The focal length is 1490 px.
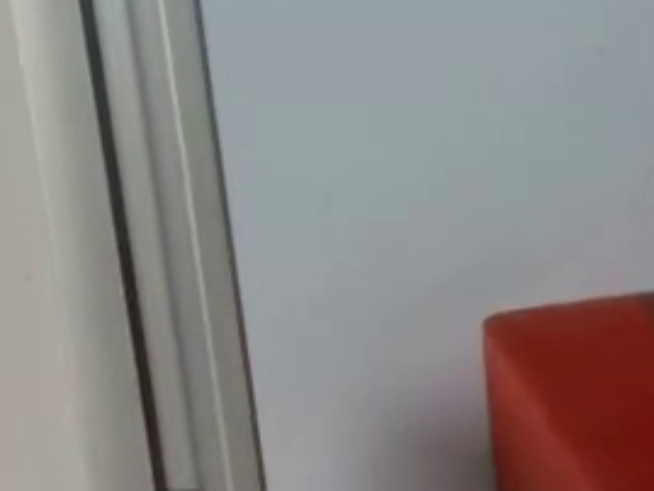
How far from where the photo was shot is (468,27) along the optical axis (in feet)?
0.510

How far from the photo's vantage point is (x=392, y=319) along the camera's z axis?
161 mm

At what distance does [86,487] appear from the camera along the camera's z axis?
16.4 centimetres

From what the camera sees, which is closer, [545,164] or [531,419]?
[531,419]

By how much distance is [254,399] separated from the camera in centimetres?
16.2

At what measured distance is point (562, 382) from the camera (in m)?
0.139

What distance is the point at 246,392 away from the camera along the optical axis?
0.531 ft

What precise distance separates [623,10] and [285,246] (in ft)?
0.143

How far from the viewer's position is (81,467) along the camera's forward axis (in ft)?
0.538

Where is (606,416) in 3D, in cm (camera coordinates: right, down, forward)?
(2.4, 1.5, 12.9)

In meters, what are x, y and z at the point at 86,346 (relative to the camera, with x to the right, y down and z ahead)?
(-0.026, 0.011, 0.161)

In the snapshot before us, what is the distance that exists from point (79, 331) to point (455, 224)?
1.66 inches

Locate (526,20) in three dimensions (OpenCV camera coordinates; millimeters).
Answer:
(21, -24, 156)

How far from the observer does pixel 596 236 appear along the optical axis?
162mm

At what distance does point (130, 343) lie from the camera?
0.160 meters

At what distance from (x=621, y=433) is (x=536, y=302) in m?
0.039

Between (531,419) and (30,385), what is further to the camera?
(30,385)

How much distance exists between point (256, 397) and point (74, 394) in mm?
20

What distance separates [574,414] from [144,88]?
0.056 metres
